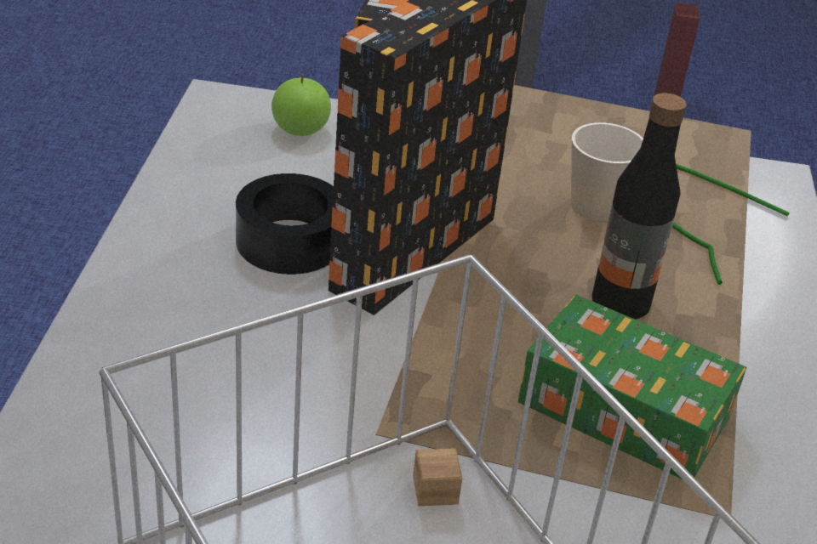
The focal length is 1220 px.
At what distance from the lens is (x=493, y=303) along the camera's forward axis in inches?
47.68

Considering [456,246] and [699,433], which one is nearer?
[699,433]

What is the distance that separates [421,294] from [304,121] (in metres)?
0.30

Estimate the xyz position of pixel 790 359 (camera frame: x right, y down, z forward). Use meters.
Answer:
(0.370, 0.085, 1.181)

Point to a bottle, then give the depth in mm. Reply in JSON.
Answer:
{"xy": [642, 215], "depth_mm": 1130}

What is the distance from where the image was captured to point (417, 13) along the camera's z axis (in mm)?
1078

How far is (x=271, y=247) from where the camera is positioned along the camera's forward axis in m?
1.20

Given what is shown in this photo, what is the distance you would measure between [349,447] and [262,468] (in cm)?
7.5

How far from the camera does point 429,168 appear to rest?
3.757 ft

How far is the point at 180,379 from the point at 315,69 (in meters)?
2.30

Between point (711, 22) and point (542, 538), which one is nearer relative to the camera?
point (542, 538)

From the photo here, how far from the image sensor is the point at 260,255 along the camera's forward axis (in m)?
1.22

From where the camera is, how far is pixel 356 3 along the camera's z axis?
3.63 metres

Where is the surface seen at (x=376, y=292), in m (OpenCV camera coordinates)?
(-0.030, 0.020, 1.164)

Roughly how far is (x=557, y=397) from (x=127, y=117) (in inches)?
85.95

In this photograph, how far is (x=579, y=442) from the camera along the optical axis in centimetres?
106.7

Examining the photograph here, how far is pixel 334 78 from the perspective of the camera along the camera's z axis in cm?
326.7
